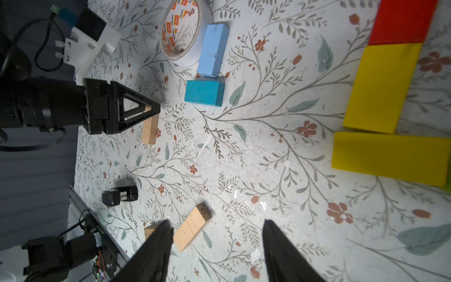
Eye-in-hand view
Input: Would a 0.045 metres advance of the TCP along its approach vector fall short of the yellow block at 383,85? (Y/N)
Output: Y
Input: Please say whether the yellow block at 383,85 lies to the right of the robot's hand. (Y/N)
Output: Y
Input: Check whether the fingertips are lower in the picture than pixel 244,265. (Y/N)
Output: N
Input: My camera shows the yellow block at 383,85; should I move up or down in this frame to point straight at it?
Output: up
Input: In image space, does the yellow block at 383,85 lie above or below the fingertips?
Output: above
